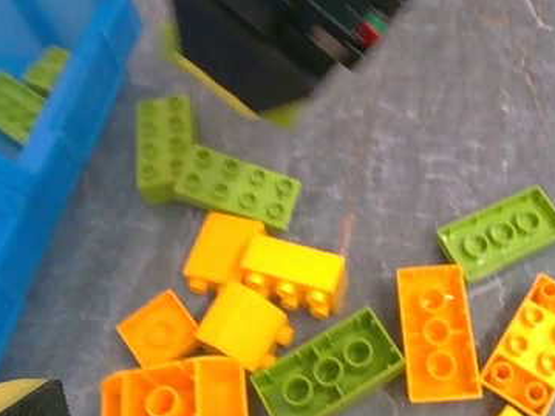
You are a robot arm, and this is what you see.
After turning the printed photo 180 degrees, which side of the orange lego at 436,330 is the lime green brick at 0,99 on, right or left?
[A] right
[B] left
=> A
If the robot pushed the orange lego at 436,330 sideways toward the lime green brick at 0,99, would it push to the left or right, as seen by the camera?
[A] right
[B] left
=> B
